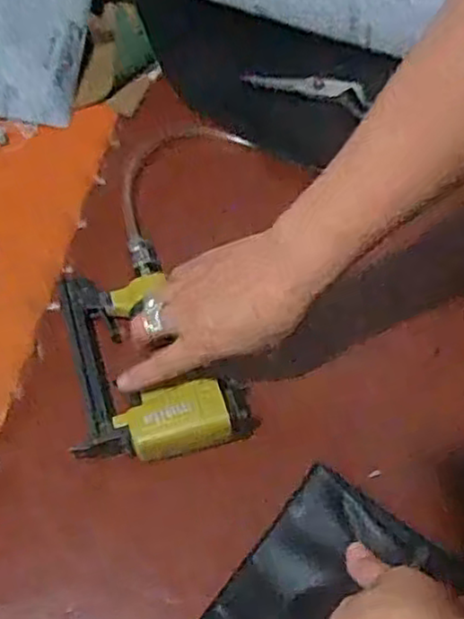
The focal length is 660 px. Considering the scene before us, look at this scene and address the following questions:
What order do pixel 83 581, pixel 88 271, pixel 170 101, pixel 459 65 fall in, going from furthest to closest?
pixel 170 101
pixel 88 271
pixel 83 581
pixel 459 65

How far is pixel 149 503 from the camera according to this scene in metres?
0.521

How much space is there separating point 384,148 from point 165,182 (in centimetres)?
31.9

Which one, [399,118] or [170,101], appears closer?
[399,118]

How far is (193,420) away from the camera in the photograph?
52.0cm

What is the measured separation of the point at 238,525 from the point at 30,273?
0.325 meters

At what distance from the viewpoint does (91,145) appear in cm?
73.9

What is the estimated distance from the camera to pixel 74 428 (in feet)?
1.843

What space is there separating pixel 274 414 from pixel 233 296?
135mm

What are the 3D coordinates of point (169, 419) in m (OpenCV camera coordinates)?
(-0.051, 0.090, 0.519)

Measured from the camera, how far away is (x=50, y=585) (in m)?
0.473

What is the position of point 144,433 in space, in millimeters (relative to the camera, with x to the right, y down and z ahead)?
(-70, 101, 517)

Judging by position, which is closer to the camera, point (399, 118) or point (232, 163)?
point (399, 118)

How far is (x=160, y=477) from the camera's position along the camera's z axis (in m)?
0.532

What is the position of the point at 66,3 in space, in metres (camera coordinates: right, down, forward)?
(-0.182, -0.313, 0.780)

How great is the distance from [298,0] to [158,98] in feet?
0.552

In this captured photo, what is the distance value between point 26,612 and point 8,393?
20.3 centimetres

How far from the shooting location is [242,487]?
0.530 m

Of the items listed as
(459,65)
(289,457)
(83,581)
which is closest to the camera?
(459,65)

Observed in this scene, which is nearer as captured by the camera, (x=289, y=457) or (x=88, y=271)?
(x=289, y=457)

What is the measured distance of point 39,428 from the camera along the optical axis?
1.828 feet

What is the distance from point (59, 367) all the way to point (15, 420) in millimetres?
63

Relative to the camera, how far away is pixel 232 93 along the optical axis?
76.5cm
